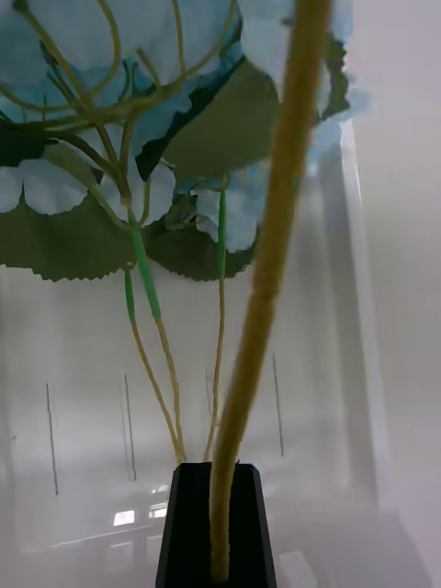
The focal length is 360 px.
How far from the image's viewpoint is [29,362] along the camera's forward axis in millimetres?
242

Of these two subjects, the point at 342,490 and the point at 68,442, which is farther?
the point at 342,490

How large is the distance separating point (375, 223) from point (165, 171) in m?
0.20

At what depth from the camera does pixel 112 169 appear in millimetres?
162

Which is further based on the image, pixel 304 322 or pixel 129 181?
pixel 304 322

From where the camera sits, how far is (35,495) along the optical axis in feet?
0.78

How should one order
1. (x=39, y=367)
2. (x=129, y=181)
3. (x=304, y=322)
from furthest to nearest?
(x=304, y=322) → (x=39, y=367) → (x=129, y=181)

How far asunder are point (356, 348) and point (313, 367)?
35mm

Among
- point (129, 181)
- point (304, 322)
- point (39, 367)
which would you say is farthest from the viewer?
point (304, 322)

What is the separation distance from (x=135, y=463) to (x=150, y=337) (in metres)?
0.09

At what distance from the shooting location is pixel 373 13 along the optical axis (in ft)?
1.01

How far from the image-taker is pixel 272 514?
27.0 cm

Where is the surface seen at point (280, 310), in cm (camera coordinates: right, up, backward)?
(4.7, -1.2, -27.5)

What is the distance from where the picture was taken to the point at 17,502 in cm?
23.4

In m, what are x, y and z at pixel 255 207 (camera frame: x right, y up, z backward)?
(0.023, 0.054, -0.223)

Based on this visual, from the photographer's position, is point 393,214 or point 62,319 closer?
point 62,319

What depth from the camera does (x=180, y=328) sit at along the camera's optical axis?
0.26 meters

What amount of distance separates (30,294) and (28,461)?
112 millimetres

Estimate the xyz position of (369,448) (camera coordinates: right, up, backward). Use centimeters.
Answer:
(10.9, -11.1, -25.7)

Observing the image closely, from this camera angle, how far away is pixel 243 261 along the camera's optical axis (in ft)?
0.87

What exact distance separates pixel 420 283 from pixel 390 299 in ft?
0.10

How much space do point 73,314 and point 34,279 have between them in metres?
0.04

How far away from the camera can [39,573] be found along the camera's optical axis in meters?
0.21
